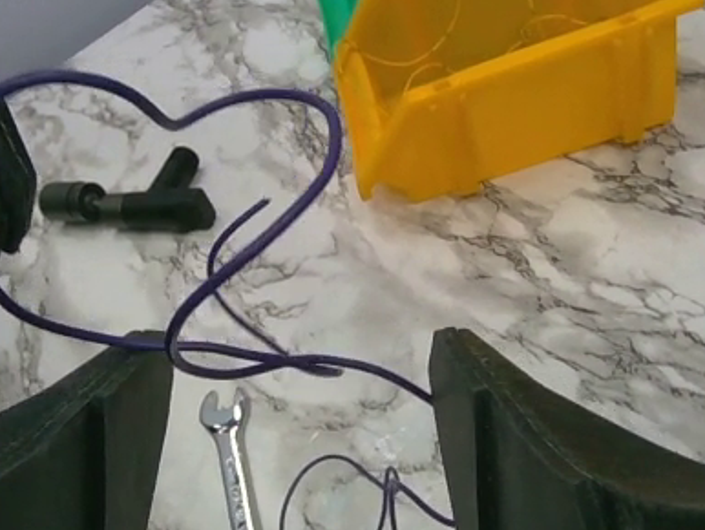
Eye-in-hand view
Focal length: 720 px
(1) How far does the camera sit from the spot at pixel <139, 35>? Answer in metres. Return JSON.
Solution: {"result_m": 0.636}
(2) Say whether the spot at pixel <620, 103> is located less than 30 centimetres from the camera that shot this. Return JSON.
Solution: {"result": false}
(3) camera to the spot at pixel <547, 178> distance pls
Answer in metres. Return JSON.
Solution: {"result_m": 0.387}
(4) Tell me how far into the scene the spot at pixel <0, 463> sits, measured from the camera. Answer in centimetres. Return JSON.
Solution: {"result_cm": 7.9}
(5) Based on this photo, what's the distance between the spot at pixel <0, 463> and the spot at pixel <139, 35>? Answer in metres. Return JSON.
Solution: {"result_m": 0.622}
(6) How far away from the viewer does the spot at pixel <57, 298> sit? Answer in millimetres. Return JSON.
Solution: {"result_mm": 443}
